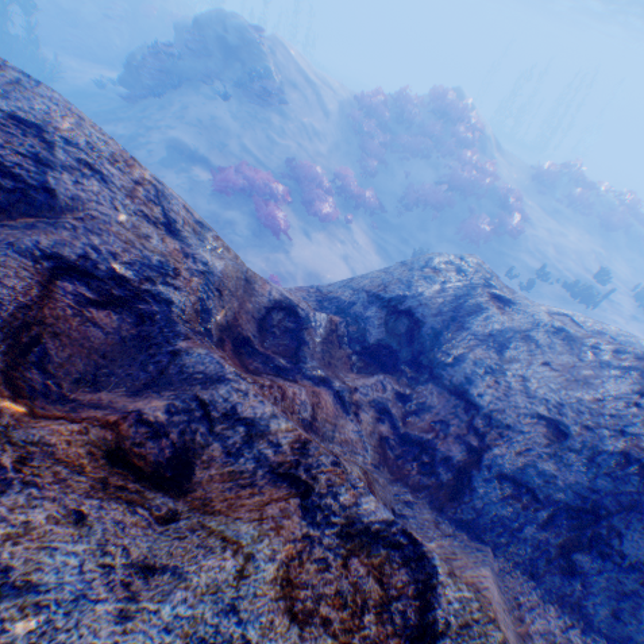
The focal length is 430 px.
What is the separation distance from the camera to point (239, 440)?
2.93m

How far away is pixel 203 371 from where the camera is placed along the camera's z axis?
329 cm

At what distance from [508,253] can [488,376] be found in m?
13.5

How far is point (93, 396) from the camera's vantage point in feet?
9.32

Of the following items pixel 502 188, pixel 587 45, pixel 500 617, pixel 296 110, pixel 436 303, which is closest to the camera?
pixel 500 617

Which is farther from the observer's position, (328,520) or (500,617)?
(500,617)

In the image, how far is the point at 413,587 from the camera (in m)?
2.40

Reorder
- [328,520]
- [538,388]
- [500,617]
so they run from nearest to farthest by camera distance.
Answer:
[328,520]
[500,617]
[538,388]

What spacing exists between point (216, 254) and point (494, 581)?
11.9ft

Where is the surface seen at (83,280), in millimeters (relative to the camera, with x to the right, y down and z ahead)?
(-1648, -302, 3083)

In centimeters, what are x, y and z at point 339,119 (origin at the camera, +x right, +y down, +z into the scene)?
(78, -870, 1799)

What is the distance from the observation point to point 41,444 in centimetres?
218

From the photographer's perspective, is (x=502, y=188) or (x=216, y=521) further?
(x=502, y=188)

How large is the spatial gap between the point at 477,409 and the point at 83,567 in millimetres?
4378

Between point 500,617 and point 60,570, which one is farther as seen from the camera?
point 500,617

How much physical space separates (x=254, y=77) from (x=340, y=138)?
4.27 meters

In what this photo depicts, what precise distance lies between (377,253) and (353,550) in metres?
14.5

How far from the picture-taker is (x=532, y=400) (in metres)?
5.15

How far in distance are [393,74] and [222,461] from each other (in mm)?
72742

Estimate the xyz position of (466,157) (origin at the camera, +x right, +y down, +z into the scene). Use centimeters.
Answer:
(647, -739, 1857)

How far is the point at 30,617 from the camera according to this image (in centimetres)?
157

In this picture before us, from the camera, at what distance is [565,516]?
401cm

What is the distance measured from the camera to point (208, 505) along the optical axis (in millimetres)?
2424
